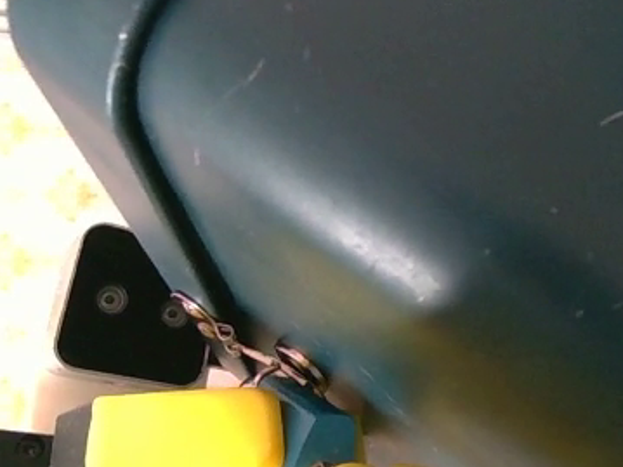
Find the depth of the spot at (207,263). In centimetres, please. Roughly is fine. Approximately 10 cm
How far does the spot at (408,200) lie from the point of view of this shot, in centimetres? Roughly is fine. Approximately 6 cm
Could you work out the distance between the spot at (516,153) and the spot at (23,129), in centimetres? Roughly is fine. Approximately 77 cm
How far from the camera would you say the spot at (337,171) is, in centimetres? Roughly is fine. Approximately 6 cm
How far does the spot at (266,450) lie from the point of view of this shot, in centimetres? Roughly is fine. Approximately 11 cm
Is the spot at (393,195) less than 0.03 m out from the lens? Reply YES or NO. NO
